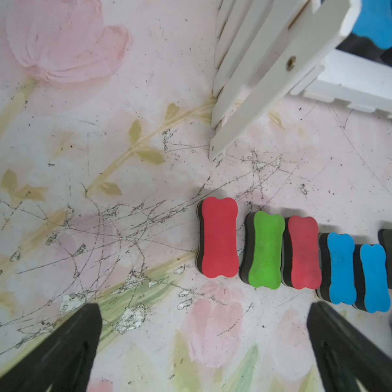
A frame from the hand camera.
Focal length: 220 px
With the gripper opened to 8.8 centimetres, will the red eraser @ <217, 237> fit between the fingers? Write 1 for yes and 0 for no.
1
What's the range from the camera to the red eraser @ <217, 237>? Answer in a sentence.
Looking through the camera, the red eraser @ <217, 237> is about 8.3 inches away.
